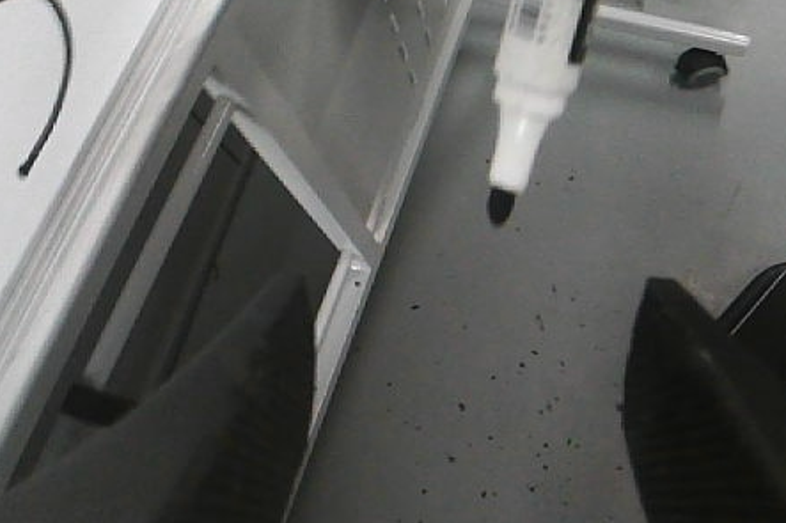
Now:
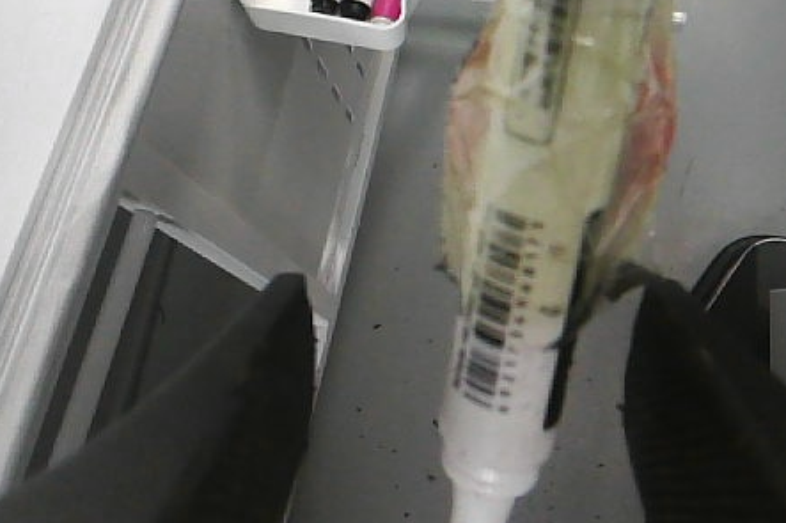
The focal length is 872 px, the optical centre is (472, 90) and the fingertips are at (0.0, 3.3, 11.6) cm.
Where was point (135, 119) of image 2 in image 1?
out of view
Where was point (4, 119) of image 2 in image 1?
out of view
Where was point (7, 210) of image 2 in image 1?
[131, 20]
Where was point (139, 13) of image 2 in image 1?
out of view
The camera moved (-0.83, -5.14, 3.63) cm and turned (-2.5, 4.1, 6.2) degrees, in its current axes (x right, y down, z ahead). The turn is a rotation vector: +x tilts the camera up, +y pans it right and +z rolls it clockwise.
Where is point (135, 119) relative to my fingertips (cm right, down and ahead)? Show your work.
Same point in image 1: out of view, so can't triangulate
Depth ≈ 26.1 cm
Right of the camera = (x − centre x) × depth ÷ focal length = (135 − 472) × 26.1 ÷ 872 = -10.1 cm
Down from the camera = (y − centre y) × depth ÷ focal length = (119 − 90) × 26.1 ÷ 872 = 0.9 cm
Offset = (right, down, depth) − fingertips = (-10.1, 0.9, 26.1) − (0.0, 3.3, 11.6) = (-10.1, -2.4, 14.5) cm
Is that point where the fingertips would close? no
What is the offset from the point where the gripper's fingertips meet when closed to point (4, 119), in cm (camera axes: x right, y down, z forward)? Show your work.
Same point in image 1: out of view, so can't triangulate
Depth ≈ 23.8 cm
Right of the camera ≈ -12.6 cm
Down from the camera ≈ 0.8 cm
Offset = (right, down, depth) − fingertips = (-12.6, 0.8, 23.8) − (0.0, 3.3, 11.6) = (-12.6, -2.5, 12.2) cm
Is that point where the fingertips would close? no
